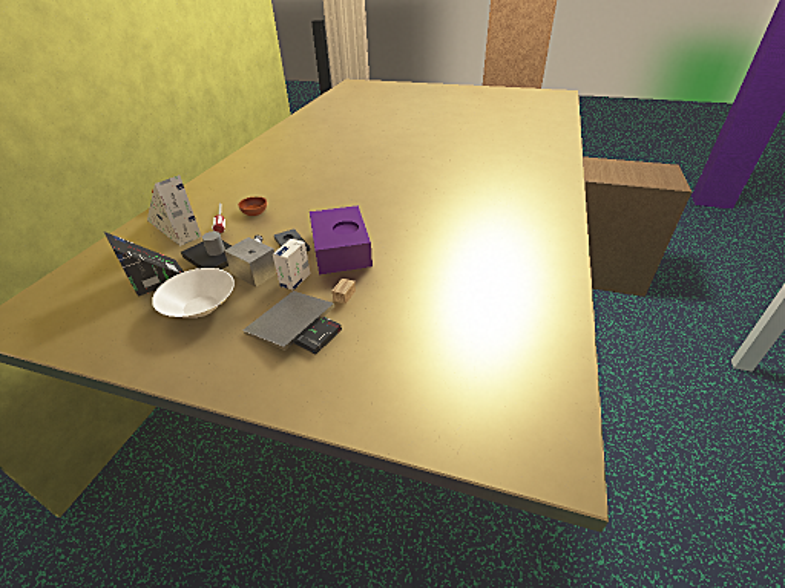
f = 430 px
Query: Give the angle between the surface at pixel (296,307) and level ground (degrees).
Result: 8
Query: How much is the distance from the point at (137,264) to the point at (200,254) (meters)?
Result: 0.12
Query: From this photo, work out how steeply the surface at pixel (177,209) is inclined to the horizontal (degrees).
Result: 90
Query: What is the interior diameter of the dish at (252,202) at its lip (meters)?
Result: 0.06
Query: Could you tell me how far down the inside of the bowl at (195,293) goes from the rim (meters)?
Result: 0.03
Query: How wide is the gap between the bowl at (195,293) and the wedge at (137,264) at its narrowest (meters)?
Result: 0.04
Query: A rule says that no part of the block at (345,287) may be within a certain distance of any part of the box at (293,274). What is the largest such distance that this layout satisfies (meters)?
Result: 0.07
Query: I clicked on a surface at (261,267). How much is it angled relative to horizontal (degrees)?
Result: 89
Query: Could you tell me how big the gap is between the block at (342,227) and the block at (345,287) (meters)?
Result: 0.05
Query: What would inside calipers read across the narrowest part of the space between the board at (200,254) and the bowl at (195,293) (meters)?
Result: 0.03
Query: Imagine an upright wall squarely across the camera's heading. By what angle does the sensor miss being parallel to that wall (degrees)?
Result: 39
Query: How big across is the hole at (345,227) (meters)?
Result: 0.05
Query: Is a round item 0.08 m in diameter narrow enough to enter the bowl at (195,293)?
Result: yes
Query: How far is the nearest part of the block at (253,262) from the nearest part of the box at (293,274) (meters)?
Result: 0.03
